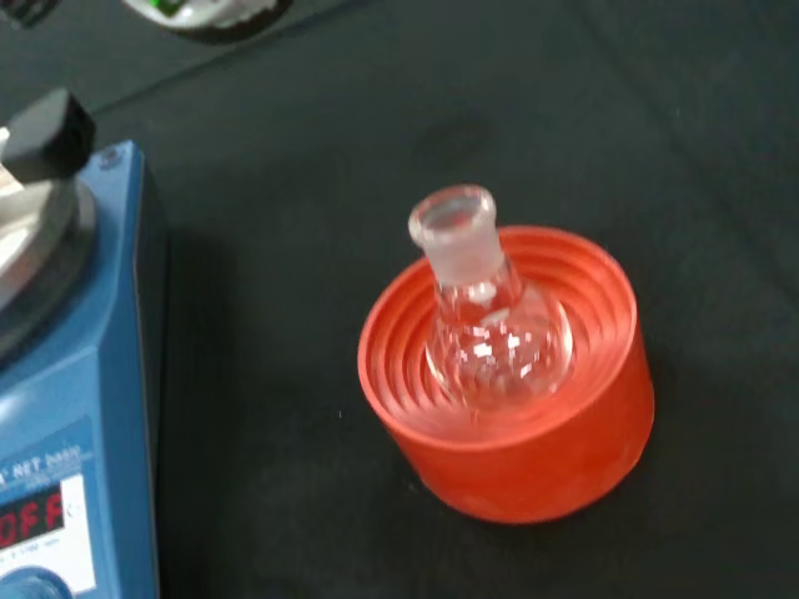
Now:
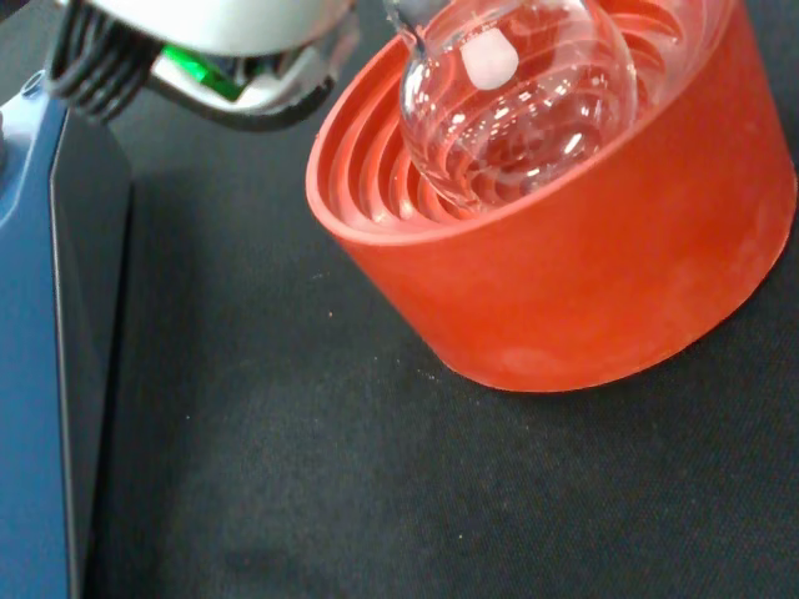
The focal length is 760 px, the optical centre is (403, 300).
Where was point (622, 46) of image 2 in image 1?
[567, 337]
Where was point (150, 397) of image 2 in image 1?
[196, 444]
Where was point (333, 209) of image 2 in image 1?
[374, 385]
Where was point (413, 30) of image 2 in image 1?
[448, 302]
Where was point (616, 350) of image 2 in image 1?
[531, 510]
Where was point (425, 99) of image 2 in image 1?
[446, 338]
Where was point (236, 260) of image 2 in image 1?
[267, 343]
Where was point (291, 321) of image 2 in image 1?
[311, 411]
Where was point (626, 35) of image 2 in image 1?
[571, 313]
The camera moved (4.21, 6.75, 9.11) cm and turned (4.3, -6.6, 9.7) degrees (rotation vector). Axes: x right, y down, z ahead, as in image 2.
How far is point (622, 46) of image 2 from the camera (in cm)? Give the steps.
Match in image 1: (567, 337)
Lens distortion: small
Without the rotation = (567, 337) rotated by (-4.3, 6.6, -9.7) degrees = (671, 360)
Shift in y = 360 - 46 = 314 px
Pixels from centre = 360 - 300 = 60 px
Depth = (focal length × move down - pixels from centre × move ahead) / shift = (760 × 6.75 - 60 × 9.11) / 314 = (5130 - 546.6) / 314 = 4583.4 / 314 = 14.6 cm
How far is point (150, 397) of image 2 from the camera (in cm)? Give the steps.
Match in image 1: (196, 444)
Lens distortion: small
Without the rotation = (196, 444) rotated by (-4.3, 6.6, -9.7) degrees = (316, 525)
Shift in x = 316 - 150 = 166 px
Pixels from centre = 316 - 403 = -87 px
Depth = (focal length × move right - pixels from centre × move ahead) / shift = (760 × 4.21 - (-87) × 9.11) / 166 = (3199.6 - (-792.57)) / 166 = 3992.17 / 166 = 24.0 cm
